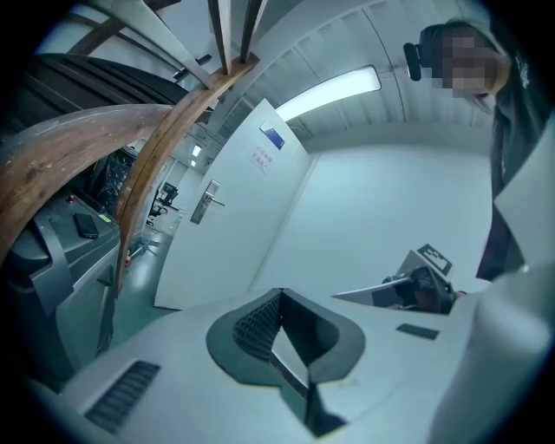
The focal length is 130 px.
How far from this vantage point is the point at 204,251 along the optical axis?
0.958 meters

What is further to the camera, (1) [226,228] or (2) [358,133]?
(2) [358,133]

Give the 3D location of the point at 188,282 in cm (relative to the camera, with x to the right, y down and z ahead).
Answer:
(-75.7, 49.8, 91.0)

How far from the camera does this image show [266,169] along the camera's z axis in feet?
3.799

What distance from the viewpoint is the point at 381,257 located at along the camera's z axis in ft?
2.522

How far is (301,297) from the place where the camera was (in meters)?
0.087

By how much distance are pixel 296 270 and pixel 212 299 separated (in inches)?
33.98

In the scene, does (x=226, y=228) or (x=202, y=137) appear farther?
(x=202, y=137)

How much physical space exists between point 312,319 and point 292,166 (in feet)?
4.772

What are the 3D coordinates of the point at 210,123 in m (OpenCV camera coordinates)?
(-1.434, -2.058, 2.150)

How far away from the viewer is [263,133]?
1034mm

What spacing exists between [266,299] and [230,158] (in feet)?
3.501

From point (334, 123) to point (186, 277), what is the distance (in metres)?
2.375

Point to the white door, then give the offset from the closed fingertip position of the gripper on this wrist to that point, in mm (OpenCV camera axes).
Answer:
(230, 218), offset (-417, -91, 937)

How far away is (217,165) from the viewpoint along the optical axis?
87.1 cm

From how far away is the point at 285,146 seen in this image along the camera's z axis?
48.42 inches

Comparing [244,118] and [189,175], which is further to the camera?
[189,175]

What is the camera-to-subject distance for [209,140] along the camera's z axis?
312.2cm
